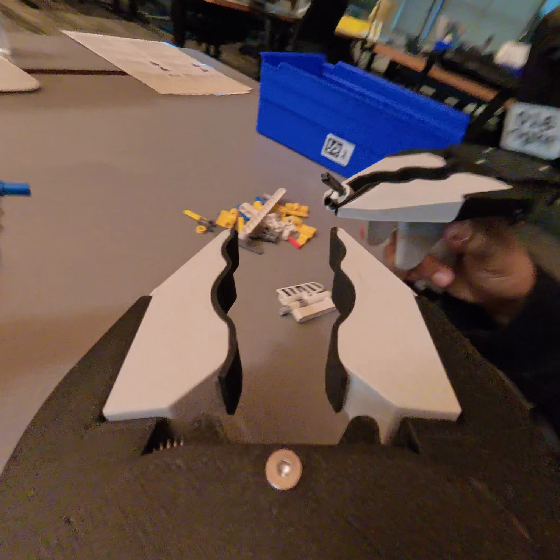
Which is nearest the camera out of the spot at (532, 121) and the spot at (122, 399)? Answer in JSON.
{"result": "spot at (122, 399)"}
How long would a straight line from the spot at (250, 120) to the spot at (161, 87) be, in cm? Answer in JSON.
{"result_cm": 15.0}
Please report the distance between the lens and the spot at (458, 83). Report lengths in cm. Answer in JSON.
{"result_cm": 123.0}
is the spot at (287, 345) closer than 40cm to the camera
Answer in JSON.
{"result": true}
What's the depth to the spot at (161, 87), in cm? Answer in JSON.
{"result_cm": 47.8}
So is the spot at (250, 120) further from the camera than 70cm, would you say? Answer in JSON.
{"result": false}
